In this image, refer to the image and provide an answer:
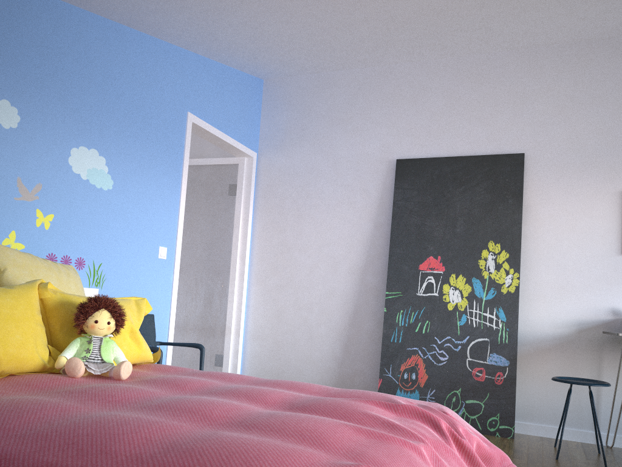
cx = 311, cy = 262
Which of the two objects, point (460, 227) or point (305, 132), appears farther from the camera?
point (305, 132)

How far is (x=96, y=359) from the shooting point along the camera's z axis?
2062 mm

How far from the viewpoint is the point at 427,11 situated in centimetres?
316

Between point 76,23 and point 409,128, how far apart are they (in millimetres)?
2508

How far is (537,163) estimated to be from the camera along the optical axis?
12.9ft

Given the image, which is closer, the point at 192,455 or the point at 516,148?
the point at 192,455

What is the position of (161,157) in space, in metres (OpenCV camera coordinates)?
(-1.01, -0.71, 3.63)

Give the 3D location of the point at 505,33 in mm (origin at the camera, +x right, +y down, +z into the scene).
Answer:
(1315, -1552, 3633)

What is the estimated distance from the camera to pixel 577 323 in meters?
3.72

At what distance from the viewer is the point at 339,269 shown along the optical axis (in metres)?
4.44

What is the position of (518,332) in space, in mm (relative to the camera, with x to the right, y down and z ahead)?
(1489, 496, 3861)

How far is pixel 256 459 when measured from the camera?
3.63 ft

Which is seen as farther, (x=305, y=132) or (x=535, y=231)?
(x=305, y=132)

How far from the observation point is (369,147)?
14.6 feet

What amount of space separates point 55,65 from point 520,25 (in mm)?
2813

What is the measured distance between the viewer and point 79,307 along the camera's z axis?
6.83ft

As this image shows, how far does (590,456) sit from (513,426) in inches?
19.6

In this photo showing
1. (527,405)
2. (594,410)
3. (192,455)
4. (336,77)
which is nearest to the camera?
(192,455)

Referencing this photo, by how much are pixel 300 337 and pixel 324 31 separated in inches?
93.0

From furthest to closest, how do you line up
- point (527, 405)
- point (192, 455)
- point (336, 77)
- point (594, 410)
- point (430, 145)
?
point (336, 77) > point (430, 145) > point (527, 405) > point (594, 410) > point (192, 455)

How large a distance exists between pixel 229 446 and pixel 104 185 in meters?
2.40

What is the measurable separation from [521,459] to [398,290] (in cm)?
147

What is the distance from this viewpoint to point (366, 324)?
4.30 m
